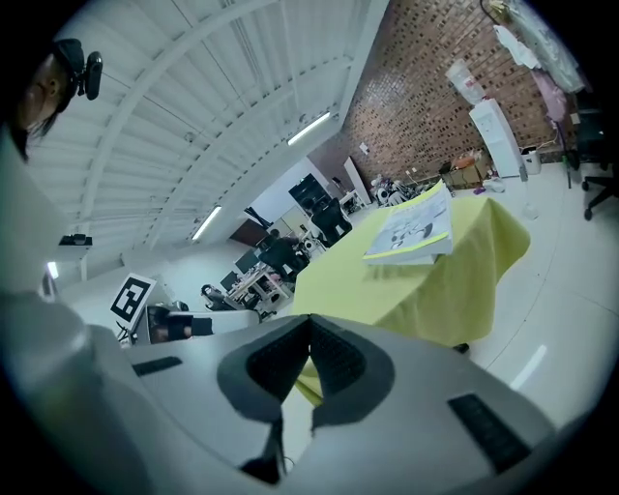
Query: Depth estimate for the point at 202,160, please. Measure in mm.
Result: Roughly 2281 mm.
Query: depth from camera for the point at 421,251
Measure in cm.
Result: About 24.5 cm from the camera.
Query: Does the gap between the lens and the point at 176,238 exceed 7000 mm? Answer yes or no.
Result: no
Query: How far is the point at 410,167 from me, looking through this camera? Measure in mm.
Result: About 2821 mm.
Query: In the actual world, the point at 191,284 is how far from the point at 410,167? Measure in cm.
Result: Best guess: 622.4 cm.
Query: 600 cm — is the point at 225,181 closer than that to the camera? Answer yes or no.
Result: yes
